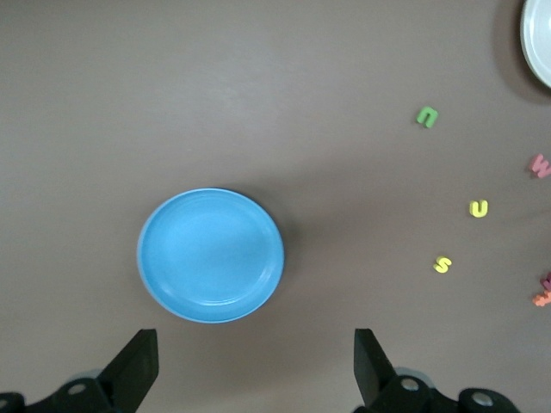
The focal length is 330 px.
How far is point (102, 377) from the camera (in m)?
0.116
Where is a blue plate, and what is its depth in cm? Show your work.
Position in the image: (211, 245)
Opposite edges: (137, 255), (283, 255)
Size in the image = 283 − 137 = 146 px
Real size ≈ 19.9 cm
Depth = focal length × real size / size in the image = 330 × 19.9 / 146 = 45.0 cm
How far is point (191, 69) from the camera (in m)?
0.427
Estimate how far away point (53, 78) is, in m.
0.417
